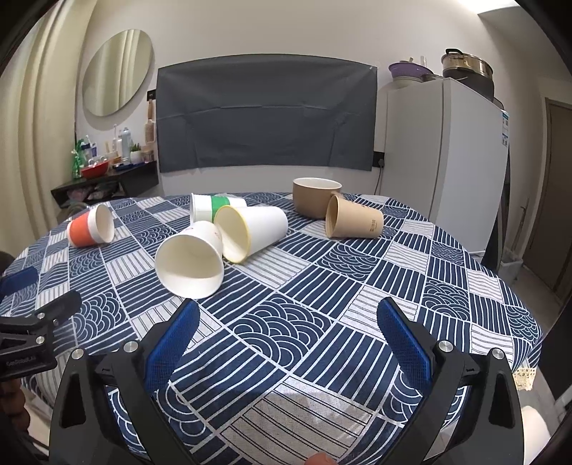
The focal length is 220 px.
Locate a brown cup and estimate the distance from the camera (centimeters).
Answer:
(352, 222), 33.5 centimeters

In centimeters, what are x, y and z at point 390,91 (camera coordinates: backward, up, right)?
(-89.7, 79.1, 57.3)

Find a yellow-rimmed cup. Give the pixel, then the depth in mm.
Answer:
(250,233), 262 mm

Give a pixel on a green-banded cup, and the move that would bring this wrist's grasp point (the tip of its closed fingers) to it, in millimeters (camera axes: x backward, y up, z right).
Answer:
(211, 206), offset (-198, 86, -115)

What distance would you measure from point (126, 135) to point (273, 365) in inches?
52.67

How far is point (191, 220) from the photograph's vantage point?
372 mm

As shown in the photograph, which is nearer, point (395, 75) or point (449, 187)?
point (449, 187)

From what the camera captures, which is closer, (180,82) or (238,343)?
(238,343)

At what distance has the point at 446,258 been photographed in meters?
0.311

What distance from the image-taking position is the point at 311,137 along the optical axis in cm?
102.9

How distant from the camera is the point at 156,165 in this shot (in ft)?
3.369

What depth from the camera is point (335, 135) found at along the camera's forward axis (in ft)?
3.377

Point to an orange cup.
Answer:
[91,231]

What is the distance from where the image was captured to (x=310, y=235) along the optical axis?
376mm

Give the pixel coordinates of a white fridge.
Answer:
(443, 161)

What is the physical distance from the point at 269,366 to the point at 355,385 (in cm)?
7.0

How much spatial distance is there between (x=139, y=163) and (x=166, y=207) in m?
0.703

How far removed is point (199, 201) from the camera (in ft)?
1.050

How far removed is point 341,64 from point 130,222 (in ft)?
3.837

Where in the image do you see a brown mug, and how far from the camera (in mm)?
[315,199], 410 mm

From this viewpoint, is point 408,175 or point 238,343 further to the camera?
point 408,175

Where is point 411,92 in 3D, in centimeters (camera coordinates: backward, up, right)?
(-72.3, 66.7, 58.4)

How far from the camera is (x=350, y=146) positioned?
105.8 centimetres
